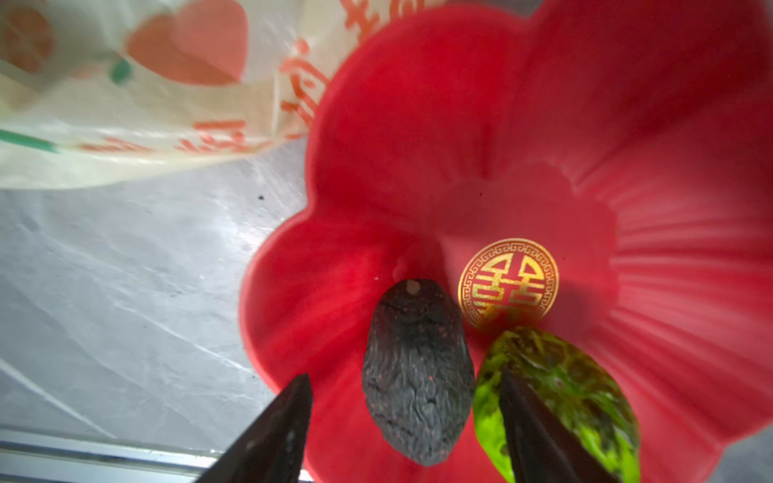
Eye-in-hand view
**Which side edge, right or left, could the bumpy green fruit near x=573, y=384 reach with the shorter sideways trip?**
right

**Suppose a robot labels objects in order along a horizontal pass, and the bumpy green fruit near x=573, y=384 gets an earlier label than the dark green fruit near x=417, y=368. Did it start at the right or left?**
right

